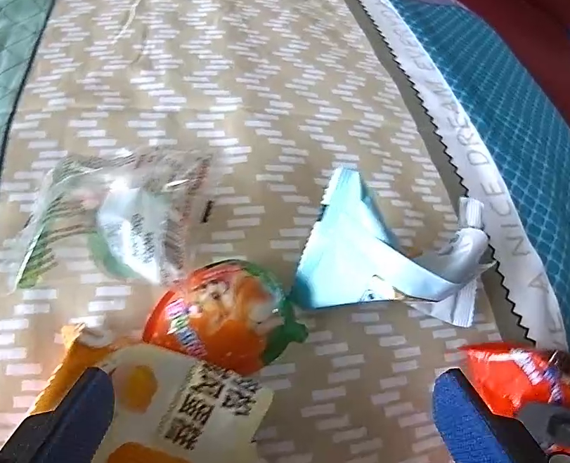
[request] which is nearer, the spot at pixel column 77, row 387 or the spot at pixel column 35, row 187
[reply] The spot at pixel column 77, row 387.
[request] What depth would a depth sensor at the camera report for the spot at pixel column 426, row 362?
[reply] Approximately 21.2cm.
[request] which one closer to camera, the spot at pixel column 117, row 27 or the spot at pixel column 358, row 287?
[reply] The spot at pixel column 358, row 287.
